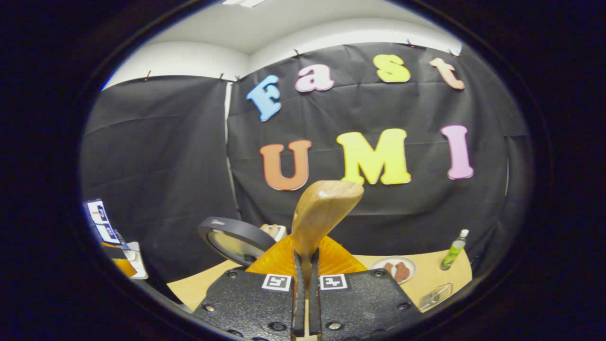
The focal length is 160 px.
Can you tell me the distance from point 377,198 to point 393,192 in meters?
0.092

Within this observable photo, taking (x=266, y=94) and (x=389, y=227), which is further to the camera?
(x=266, y=94)

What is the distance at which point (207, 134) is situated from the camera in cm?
86.8

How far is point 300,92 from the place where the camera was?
781 mm

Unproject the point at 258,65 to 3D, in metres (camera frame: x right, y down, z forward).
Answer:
(-0.416, -1.134, 1.002)

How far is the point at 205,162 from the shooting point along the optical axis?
863 millimetres

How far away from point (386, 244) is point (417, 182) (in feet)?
1.357

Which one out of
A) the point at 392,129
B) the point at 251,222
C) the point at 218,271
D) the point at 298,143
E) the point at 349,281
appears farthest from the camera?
the point at 251,222

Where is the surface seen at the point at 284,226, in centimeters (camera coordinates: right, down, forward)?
(-11.1, 35.4, 85.1)

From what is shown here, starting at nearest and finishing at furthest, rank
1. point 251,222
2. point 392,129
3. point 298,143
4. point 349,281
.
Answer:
point 349,281
point 392,129
point 298,143
point 251,222

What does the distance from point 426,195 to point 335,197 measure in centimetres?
77.8

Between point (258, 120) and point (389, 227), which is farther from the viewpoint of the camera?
point (258, 120)

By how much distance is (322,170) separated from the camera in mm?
785

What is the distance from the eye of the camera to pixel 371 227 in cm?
69.5

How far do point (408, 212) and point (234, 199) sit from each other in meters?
1.094

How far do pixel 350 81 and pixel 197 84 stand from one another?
114.7 cm

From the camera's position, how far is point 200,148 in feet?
2.781

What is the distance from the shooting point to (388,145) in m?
0.655

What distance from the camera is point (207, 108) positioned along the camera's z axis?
2.827 ft

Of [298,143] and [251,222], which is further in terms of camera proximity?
[251,222]

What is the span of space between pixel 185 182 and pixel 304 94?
1.039 meters

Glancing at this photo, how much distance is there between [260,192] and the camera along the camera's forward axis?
0.893 m

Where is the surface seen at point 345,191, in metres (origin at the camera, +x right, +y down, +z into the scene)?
(0.023, 0.011, 0.082)
